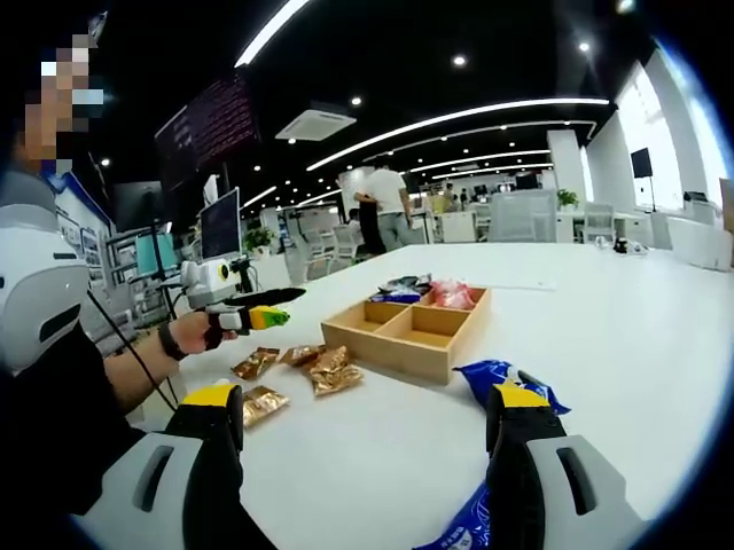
**What's the camera depth reading for pixel (177, 166) in centimeters?**
Around 69.6 cm

**Report the depth value at pixel (554, 158). In centimeters, please.**
Around 362.1 cm

**How far apart are pixel (544, 287) and pixel (554, 158) in real space, point to point in centimeters?**
Around 565.6 cm

**Give the depth of pixel (297, 132) relative to the camera. In centimeters, please.**
Around 301.4 cm

**Depth estimate for pixel (419, 424), please. In centimeters, please.**
Around 19.5 cm

